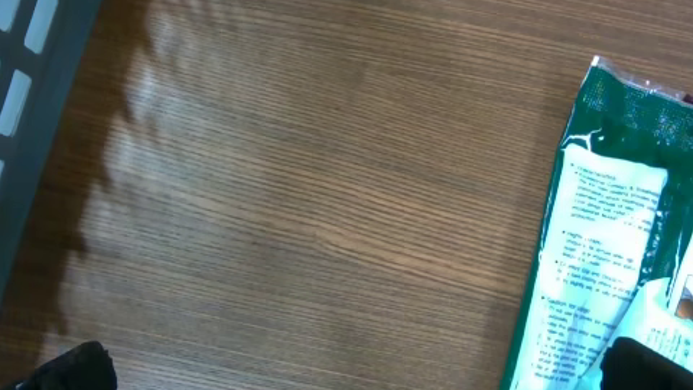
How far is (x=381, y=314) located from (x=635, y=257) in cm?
12.7

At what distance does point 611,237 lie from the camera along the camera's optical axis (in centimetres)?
22.5

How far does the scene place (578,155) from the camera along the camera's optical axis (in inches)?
9.11

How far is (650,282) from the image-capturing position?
0.731ft

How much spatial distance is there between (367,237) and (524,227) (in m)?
0.08

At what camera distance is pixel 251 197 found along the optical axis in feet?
0.79

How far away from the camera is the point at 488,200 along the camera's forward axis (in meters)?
0.24

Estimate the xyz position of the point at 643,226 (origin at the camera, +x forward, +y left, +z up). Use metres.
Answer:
(0.225, -0.146, -0.015)

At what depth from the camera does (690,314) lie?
0.727 feet

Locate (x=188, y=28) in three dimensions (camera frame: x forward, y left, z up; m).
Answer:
(0.248, 0.083, 0.087)

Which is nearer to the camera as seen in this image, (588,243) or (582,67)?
(588,243)

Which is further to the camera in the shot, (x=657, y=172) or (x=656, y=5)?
(x=656, y=5)

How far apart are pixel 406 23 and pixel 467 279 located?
13.7 cm

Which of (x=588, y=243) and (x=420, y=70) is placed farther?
(x=420, y=70)

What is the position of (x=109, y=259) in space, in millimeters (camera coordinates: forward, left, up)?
(237, 120, -32)

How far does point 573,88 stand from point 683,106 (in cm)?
5.6

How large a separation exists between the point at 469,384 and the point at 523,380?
0.03 metres

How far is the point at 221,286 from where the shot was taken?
236 millimetres

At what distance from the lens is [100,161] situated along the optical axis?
0.24 metres

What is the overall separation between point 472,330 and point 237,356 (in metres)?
0.12

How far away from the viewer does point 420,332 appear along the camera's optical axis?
0.766 ft
